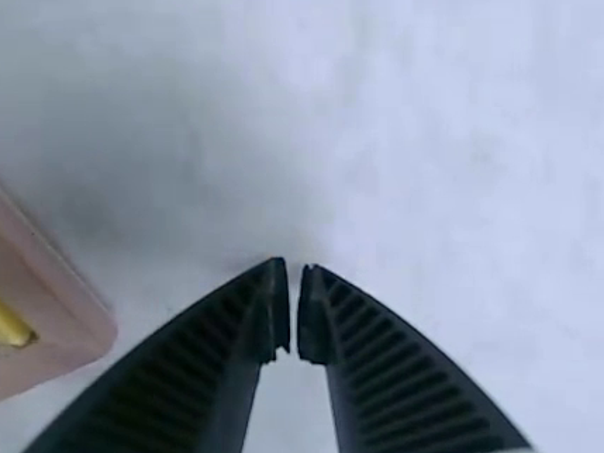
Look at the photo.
* **real distance the tray at (30, 284) to pixel (539, 260):** 9.8 cm.
* **viewer distance to the tray at (30, 284):** 12.4 cm.
* **pixel (242, 73) range from camera:** 10.5 cm.
* **distance from pixel (242, 73) to pixel (518, 187):** 5.3 cm.
* **extra camera distance pixel (518, 187) compared to pixel (459, 386):** 2.2 cm.
